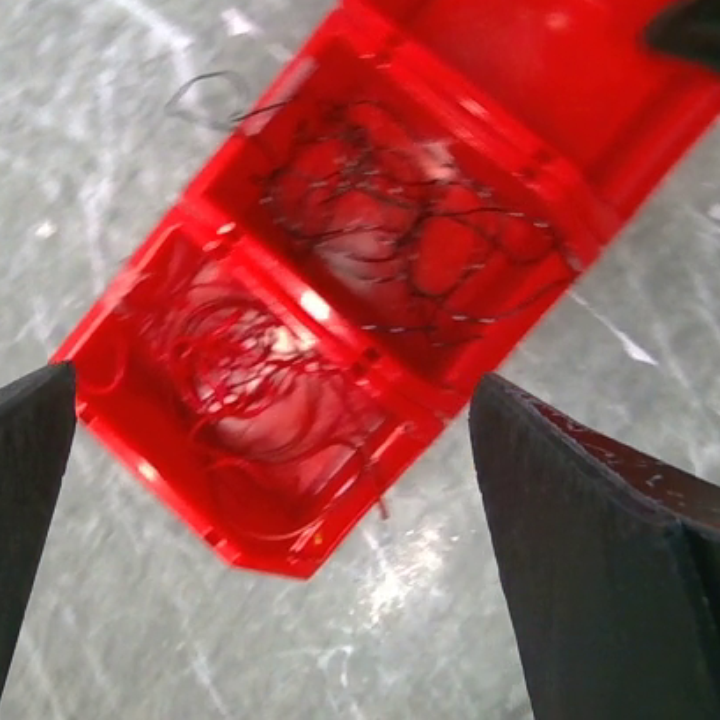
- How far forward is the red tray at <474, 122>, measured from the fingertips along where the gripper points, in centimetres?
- 18.7 centimetres forward.
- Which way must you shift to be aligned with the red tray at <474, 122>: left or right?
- Hmm, right.
